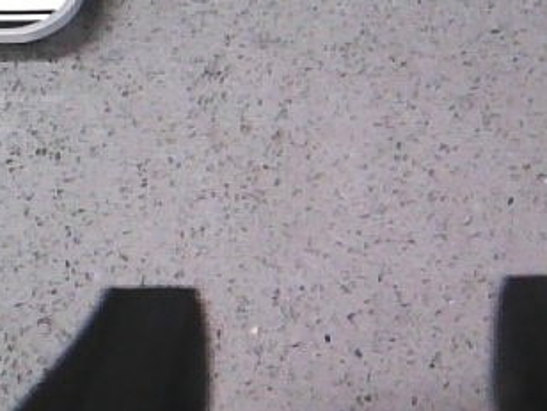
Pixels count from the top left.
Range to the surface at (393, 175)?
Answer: 0.293 meters
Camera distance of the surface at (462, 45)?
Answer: 0.314 meters
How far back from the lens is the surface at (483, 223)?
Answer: 0.284 meters
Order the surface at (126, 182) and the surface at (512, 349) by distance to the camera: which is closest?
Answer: The surface at (512, 349)
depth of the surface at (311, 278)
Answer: 0.280 meters
